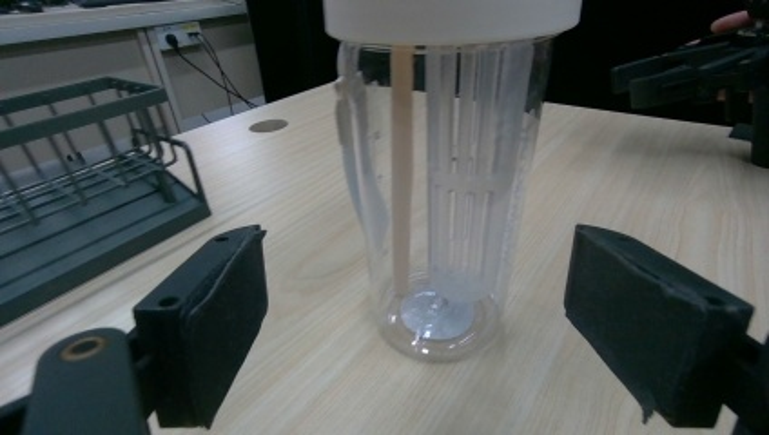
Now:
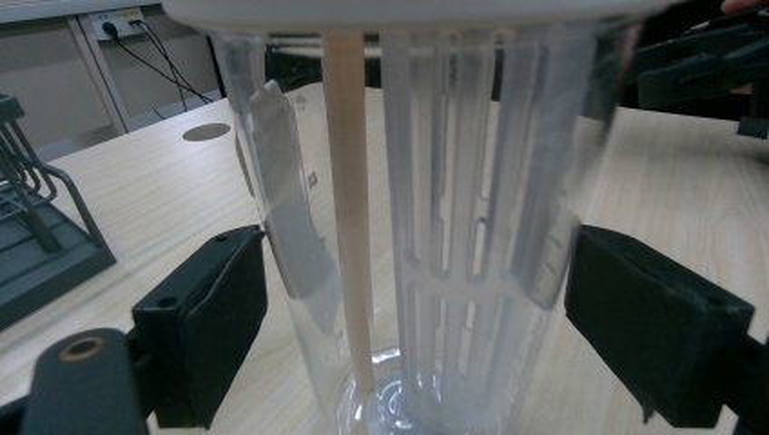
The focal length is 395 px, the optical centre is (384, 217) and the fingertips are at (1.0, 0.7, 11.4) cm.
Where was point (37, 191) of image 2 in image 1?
[158, 159]
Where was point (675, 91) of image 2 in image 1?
[659, 95]
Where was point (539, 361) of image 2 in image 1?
[528, 286]
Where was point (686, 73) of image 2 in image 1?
[668, 80]
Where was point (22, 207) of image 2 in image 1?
[156, 167]
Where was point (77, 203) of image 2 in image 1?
[192, 168]
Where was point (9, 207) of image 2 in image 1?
[142, 168]
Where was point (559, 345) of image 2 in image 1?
[545, 278]
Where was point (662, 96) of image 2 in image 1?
[649, 100]
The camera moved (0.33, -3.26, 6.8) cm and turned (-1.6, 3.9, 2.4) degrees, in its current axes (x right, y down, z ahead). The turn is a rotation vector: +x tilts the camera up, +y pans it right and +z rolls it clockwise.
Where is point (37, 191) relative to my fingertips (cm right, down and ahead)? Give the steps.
In image 1: (158, 159)
Lens distortion: small
With the camera's turn undone = (158, 159) rotated by (1.6, -3.9, -2.4) degrees = (117, 155)
Parallax in x = 117 - 37 = 80 px
Pixels from centre = 117 - 384 = -267 px
Depth = (focal length × move right - pixels from centre × move ahead) / parallax = (395 × 0.33 - (-267) × 6.8) / 80 = (130.35 - (-1815.6)) / 80 = 1945.95 / 80 = 24.3 cm
Right of the camera ≈ -21.6 cm
Down from the camera ≈ -1.7 cm
From the fingertips = (right, down, depth) - fingertips = (-21.6, -1.7, 24.3) - (1.0, 0.7, 11.4) = (-22.6, -2.4, 12.9) cm
Between the fingers? no
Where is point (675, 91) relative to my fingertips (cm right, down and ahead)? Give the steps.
In image 1: (659, 95)
Lens distortion: small
With the camera's turn undone = (659, 95) rotated by (1.6, -3.9, -2.4) degrees = (618, 78)
Parallax in x = 618 - 675 = -57 px
Pixels from centre = 618 - 384 = 234 px
Depth = (focal length × move right - pixels from centre × move ahead) / parallax = (395 × 0.33 - 234 × 6.8) / (-57) = (130.35 - 1591.2) / (-57) = -1460.85 / (-57) = 25.6 cm
Right of the camera ≈ 19.1 cm
Down from the camera ≈ -8.3 cm
From the fingertips = (right, down, depth) - fingertips = (19.1, -8.3, 25.6) - (1.0, 0.7, 11.4) = (18.1, -9.0, 14.2) cm
Between the fingers? no
